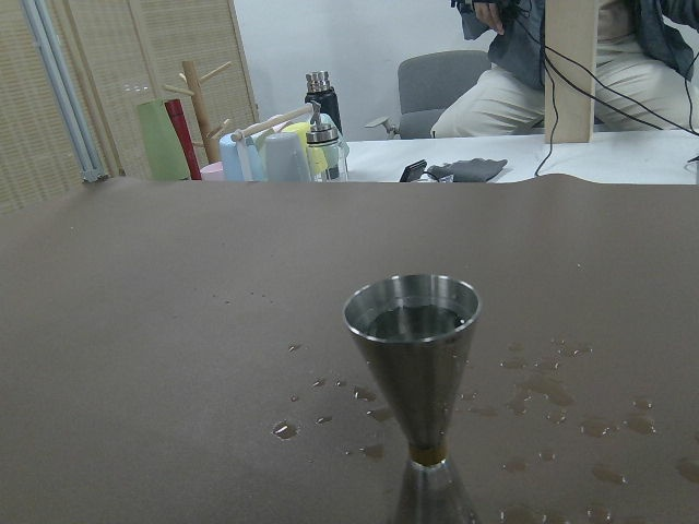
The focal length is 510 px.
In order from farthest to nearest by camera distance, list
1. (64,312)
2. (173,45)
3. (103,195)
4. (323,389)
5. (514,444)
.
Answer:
(173,45) > (103,195) > (64,312) > (323,389) > (514,444)

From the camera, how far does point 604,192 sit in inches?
21.64

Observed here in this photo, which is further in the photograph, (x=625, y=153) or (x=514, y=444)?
(x=625, y=153)

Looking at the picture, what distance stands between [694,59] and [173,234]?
1.421 metres

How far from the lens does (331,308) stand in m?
0.414

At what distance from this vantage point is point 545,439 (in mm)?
260

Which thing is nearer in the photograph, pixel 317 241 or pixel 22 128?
pixel 317 241

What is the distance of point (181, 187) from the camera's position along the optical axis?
85.7cm

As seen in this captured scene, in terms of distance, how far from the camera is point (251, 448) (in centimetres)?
28.5

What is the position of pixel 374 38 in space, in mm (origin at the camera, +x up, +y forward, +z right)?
(1129, 2532, 119)

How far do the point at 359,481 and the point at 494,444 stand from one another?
0.235 feet

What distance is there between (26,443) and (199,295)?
187 mm

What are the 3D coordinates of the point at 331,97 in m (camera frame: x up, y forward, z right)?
(0.358, 1.087, -0.040)

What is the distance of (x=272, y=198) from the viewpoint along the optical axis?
2.362 feet

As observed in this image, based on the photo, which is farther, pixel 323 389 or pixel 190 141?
pixel 190 141

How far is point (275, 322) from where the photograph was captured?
40.6 cm

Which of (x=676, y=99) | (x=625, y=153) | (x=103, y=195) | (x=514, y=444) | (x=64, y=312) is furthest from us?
(x=676, y=99)

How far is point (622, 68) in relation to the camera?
136.7 cm

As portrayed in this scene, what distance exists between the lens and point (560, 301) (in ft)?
1.223

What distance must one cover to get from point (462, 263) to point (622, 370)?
0.177m

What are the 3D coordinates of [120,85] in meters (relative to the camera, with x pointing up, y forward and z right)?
(0.562, 1.588, -0.718)

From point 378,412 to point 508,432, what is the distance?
73 millimetres

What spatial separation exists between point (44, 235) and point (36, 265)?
129mm
